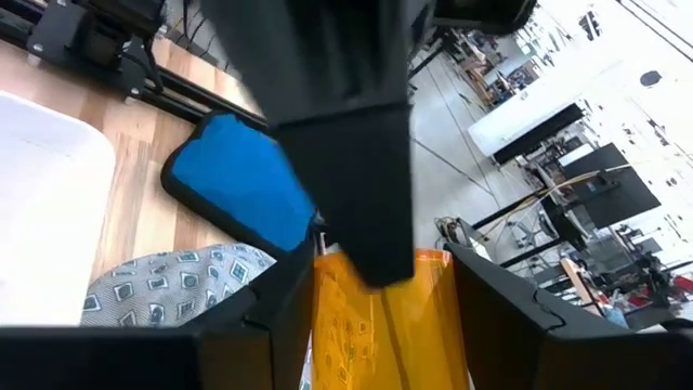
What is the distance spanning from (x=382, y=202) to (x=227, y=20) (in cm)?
4.4

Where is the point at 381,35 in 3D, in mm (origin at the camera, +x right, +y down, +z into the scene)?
(6, -30, 65)

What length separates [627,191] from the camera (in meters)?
2.876

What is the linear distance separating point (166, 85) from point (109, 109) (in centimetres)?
11.0

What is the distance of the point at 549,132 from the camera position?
4.821 metres

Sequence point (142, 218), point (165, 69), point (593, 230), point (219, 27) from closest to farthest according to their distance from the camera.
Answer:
point (219, 27), point (142, 218), point (165, 69), point (593, 230)

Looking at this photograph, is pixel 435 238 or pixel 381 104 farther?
pixel 435 238

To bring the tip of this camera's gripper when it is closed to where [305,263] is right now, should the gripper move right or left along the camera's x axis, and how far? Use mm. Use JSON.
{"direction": "left", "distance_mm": 21}

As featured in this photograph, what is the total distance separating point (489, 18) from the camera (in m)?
0.142

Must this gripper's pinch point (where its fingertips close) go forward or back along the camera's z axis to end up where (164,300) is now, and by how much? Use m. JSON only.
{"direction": "forward", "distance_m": 0.185}

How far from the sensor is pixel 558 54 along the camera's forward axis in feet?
15.442

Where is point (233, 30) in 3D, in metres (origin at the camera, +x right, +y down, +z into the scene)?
(-0.020, -0.030, 0.063)

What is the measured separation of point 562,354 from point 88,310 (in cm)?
34.4

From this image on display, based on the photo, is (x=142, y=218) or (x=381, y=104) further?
(x=142, y=218)

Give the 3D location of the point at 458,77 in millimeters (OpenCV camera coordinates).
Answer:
(1878, -2014, 5903)

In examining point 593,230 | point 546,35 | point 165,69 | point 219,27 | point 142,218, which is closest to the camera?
point 219,27

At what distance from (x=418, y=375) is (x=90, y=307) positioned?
31.1 centimetres

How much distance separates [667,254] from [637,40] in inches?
101.22

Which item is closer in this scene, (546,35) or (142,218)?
(142,218)

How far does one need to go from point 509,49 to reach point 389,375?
6.186 m

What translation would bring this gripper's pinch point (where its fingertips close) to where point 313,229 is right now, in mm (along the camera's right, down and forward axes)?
(-68, 36, 499)

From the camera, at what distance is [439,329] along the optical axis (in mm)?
84

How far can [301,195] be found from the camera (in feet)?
1.914

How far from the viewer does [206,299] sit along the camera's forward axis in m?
0.301

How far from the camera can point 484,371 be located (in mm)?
79

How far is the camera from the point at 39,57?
1.409 ft

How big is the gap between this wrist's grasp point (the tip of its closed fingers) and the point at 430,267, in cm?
2.6
